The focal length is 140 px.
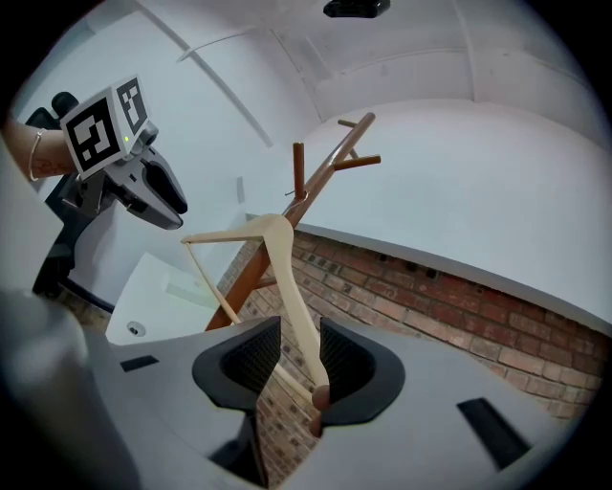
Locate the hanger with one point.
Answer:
(278, 234)

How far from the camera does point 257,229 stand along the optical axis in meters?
0.22

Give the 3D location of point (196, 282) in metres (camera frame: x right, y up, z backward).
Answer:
(-0.670, -0.234, -0.749)

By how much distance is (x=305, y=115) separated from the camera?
1.26 m

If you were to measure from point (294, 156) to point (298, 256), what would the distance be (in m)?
0.61

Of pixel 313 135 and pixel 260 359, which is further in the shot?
pixel 313 135

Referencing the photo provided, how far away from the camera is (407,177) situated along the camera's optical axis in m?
0.49

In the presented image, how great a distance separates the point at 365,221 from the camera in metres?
0.50

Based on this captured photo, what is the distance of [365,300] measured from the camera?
0.48 m

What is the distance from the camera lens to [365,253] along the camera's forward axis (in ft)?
1.90

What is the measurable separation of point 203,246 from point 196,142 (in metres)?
0.79

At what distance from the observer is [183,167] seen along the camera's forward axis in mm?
773

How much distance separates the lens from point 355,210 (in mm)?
550

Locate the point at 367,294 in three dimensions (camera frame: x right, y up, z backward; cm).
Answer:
(22.6, -18.2, -49.1)

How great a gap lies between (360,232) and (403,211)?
0.17m

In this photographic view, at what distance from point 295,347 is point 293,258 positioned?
436 millimetres

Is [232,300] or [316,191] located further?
[316,191]

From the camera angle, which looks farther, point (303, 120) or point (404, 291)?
point (303, 120)
